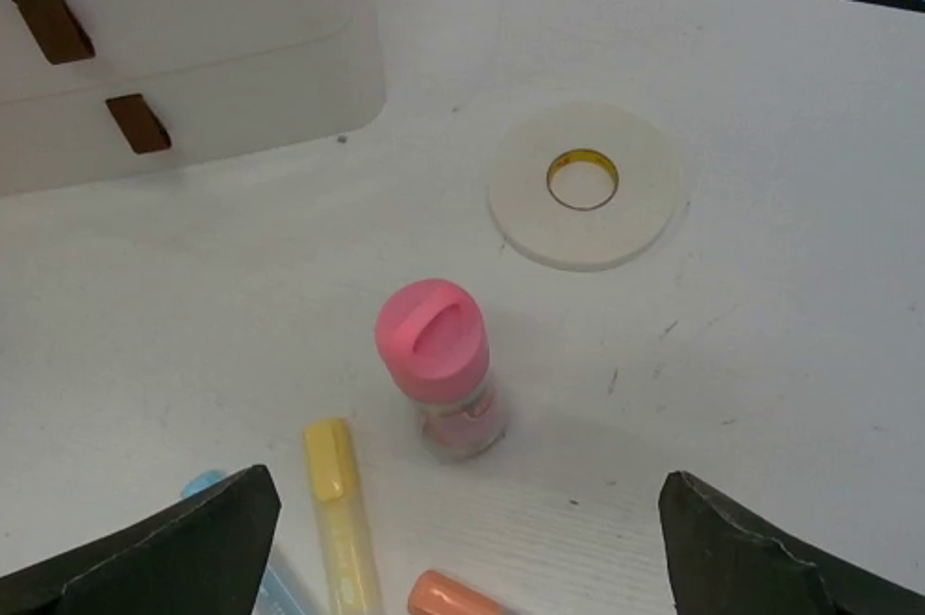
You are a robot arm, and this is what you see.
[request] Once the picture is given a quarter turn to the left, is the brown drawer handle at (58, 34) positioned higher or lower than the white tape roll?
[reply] lower
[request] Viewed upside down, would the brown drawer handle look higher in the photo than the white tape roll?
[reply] no
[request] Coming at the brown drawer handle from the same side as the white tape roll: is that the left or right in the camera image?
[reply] right
